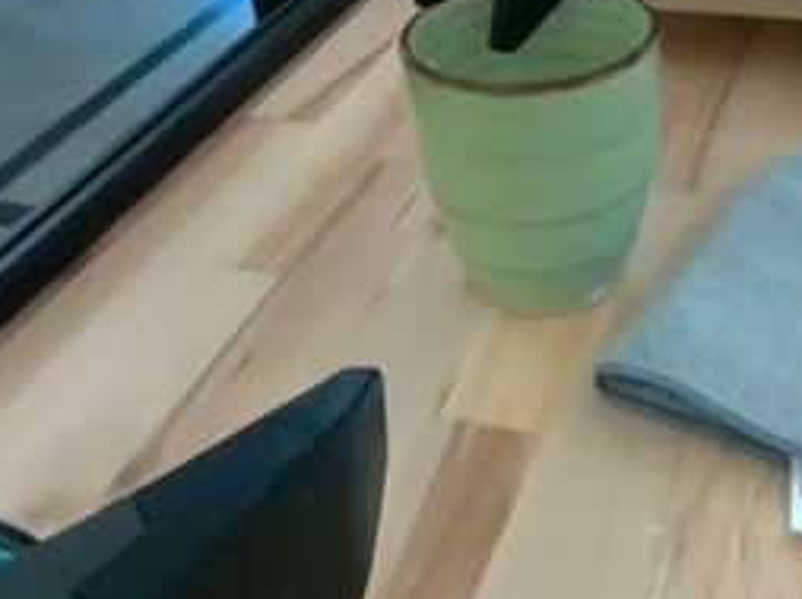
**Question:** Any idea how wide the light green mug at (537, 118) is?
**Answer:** 0.080 m

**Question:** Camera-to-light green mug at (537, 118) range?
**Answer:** 0.322 m

